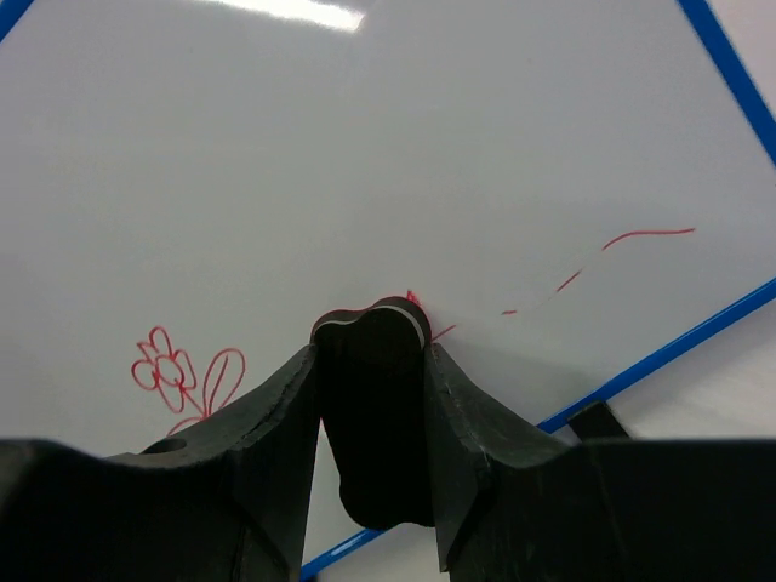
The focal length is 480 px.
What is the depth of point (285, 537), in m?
0.096
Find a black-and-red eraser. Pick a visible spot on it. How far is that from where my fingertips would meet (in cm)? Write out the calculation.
Where the fingertips would meet: at (373, 356), depth ~ 14.9 cm
Black-and-red eraser: at (371, 414), depth ~ 14.3 cm
Forward = object depth - fingertip depth = 14.3 - 14.9 = -0.6 cm
Right of the fingertips ~ 0.0 cm
Down from the fingertips ~ 1.6 cm
Straight-line distance = sqrt(forward**2 + right**2 + down**2) = sqrt((-0.6)**2 + 0.0**2 + 1.6**2) = 1.7 cm
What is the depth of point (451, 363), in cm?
12.5
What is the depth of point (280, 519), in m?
0.091
